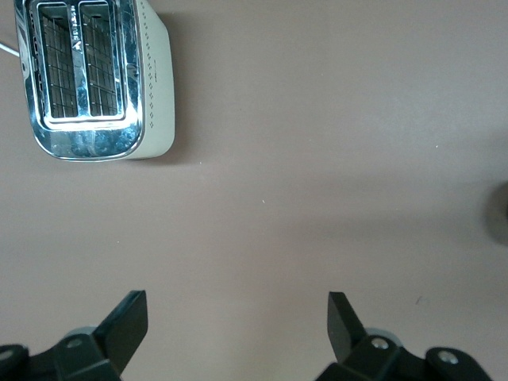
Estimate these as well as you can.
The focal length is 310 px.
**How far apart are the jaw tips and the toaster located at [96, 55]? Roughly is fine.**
16 in from the fingertips.

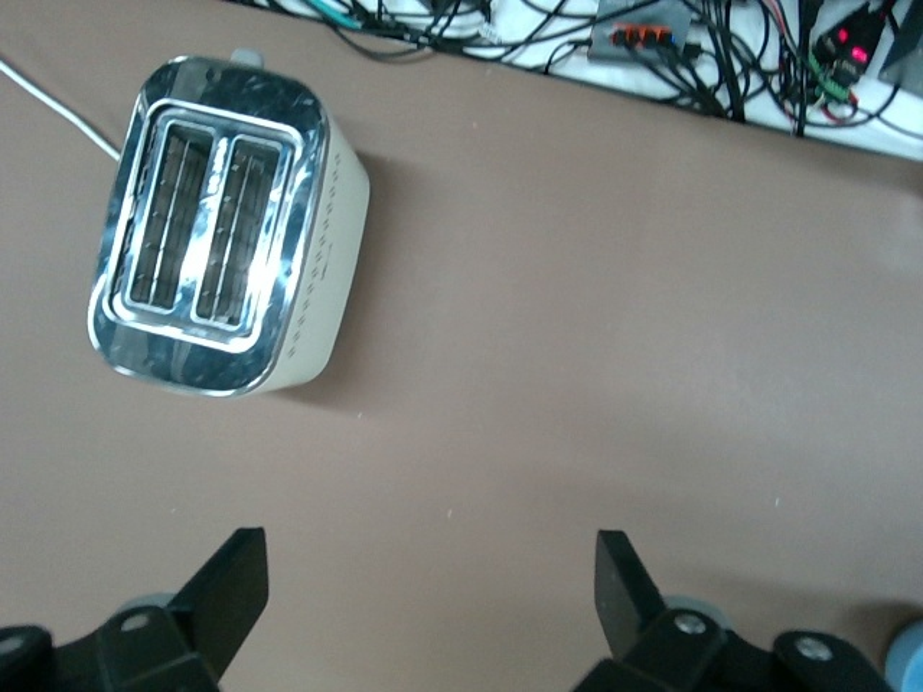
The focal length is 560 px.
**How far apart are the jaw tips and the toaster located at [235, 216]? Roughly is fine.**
15 in from the fingertips.

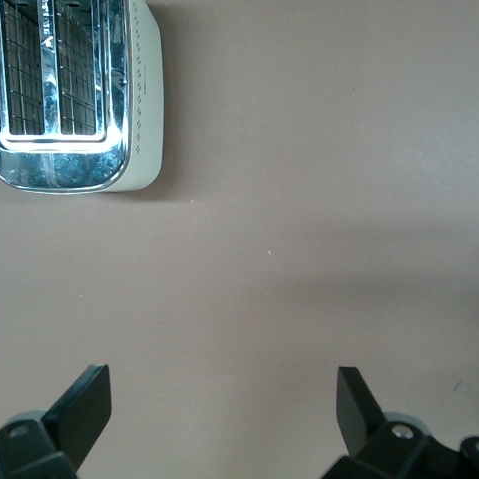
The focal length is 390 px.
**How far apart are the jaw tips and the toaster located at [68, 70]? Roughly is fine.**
15 in from the fingertips.

